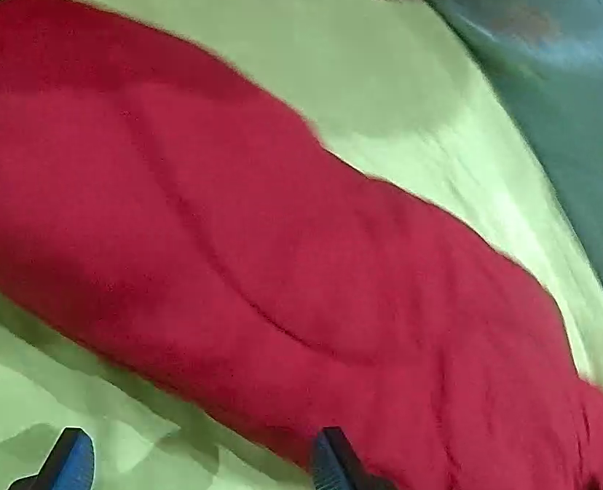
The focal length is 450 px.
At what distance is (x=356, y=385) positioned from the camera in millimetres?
138

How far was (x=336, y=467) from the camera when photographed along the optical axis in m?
0.092

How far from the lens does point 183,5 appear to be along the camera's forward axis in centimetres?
19.0

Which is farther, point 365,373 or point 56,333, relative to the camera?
point 365,373

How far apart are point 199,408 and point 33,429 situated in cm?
4.7

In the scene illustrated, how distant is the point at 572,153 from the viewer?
401 mm

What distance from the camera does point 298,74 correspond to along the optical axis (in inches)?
8.74

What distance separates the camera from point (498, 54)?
1.325 ft

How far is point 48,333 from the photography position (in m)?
0.106

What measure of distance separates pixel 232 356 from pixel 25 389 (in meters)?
0.056

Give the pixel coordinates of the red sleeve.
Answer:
(188,221)

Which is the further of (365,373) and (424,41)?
(424,41)

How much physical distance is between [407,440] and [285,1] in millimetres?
249

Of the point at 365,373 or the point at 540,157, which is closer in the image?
the point at 365,373

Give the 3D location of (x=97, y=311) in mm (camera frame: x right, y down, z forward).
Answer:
(-49, 15, 100)

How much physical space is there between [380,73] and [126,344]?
246 millimetres

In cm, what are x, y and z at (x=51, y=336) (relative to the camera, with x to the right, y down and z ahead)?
(-6.7, 2.4, 10.6)

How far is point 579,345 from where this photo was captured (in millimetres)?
330
